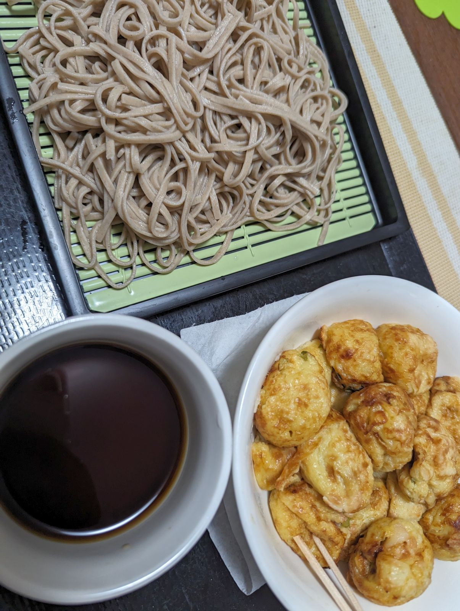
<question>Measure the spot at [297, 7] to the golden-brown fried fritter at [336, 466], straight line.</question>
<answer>27.0 centimetres</answer>
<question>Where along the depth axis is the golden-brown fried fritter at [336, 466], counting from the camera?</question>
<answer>26.8 centimetres</answer>
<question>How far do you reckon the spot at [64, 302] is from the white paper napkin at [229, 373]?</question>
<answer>9.0 centimetres</answer>
